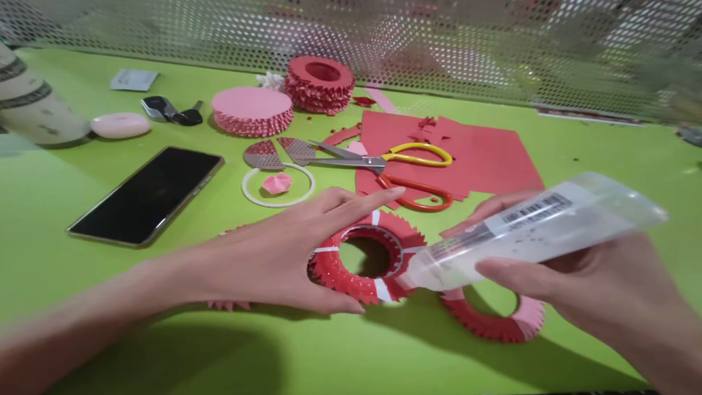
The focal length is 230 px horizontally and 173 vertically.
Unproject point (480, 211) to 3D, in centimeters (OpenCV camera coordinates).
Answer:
(8.4, 1.2, 14.8)

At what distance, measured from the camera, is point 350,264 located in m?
0.24

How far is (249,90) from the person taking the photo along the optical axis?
349mm

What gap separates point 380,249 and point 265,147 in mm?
273

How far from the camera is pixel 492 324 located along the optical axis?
21.1 cm

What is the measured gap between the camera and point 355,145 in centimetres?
35.6

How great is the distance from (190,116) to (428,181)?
1.225 feet

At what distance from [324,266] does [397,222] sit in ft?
0.29

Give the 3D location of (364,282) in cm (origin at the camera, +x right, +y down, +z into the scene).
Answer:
(1.1, 9.0, 17.5)

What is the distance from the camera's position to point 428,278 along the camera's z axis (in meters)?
0.16

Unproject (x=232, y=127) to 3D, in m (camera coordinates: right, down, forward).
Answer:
(-0.166, -0.128, 0.323)

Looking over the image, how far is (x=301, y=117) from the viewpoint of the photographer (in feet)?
1.30

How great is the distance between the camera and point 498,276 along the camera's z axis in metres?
0.12

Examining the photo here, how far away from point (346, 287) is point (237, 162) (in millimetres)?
253

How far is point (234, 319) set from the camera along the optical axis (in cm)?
18.0

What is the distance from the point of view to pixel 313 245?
0.16 meters
